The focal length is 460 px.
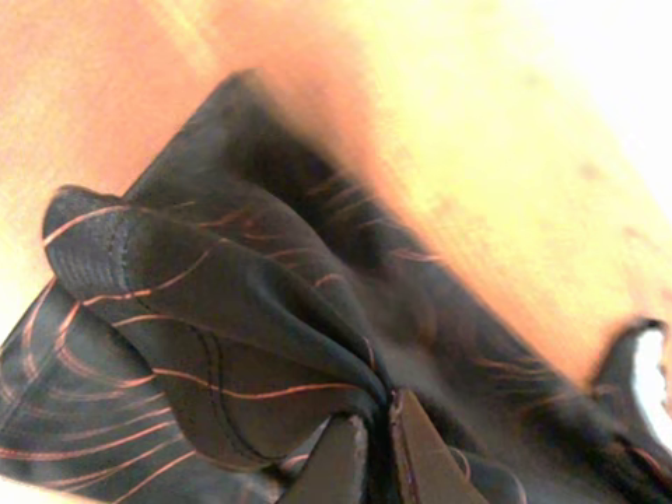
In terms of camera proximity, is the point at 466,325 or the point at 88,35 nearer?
the point at 88,35

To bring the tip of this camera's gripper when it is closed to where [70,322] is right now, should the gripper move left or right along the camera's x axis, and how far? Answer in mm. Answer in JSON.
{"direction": "left", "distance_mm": 129}

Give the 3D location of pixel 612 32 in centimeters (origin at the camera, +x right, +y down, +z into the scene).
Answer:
(27.5, -21.9, 42.5)

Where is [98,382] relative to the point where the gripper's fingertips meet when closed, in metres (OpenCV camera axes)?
(-0.117, 0.027, 0.125)

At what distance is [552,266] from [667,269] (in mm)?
228

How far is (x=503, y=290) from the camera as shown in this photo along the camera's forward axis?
367mm

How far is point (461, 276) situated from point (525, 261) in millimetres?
81

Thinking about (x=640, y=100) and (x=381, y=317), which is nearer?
(x=381, y=317)

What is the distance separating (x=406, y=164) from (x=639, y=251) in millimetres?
334

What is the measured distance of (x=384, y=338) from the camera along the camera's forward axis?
1.011 ft

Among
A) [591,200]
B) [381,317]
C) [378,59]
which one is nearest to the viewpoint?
[381,317]

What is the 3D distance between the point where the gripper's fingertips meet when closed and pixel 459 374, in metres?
0.26

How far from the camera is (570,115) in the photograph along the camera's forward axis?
1.475 feet

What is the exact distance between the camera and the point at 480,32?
397mm

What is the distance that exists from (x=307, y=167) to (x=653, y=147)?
16.68 inches

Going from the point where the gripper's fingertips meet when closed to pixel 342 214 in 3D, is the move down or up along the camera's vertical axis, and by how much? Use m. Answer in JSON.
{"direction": "up", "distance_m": 0.059}

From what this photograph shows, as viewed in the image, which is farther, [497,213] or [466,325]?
[497,213]

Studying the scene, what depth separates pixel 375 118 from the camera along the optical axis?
1.072ft

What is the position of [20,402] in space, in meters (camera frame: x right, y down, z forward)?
(-0.137, 0.066, 0.209)

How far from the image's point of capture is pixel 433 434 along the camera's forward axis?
0.07m

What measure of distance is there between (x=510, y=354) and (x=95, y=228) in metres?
0.30

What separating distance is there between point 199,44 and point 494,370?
1.004 ft

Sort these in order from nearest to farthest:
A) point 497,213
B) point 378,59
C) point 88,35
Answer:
point 88,35 < point 378,59 < point 497,213

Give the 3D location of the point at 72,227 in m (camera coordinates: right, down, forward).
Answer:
(-0.122, -0.011, 0.223)

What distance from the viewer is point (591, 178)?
0.45 meters

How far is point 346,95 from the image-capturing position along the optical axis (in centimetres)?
31.7

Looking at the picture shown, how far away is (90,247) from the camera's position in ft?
0.72
